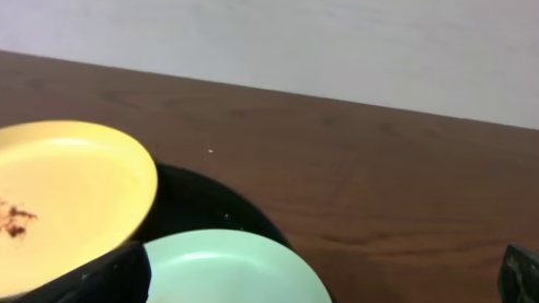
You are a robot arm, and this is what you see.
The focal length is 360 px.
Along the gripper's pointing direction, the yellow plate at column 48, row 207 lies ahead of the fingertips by 6.9 in.
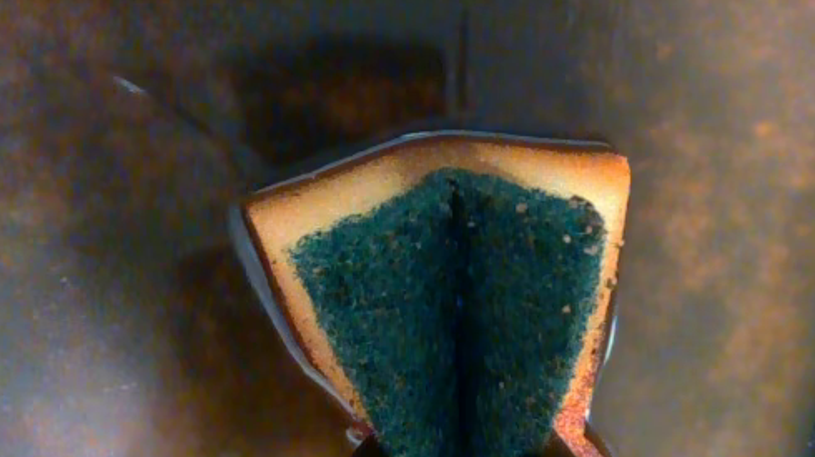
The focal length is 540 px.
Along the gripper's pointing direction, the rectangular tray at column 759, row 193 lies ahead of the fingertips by 1.1 in.
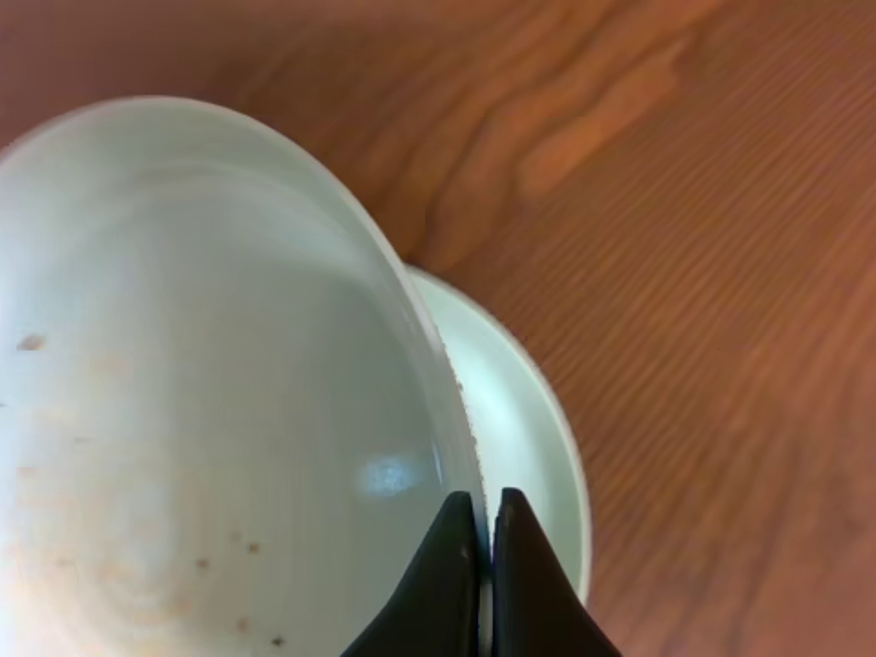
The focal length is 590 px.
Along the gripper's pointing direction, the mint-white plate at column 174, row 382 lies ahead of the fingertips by 1.7 in.
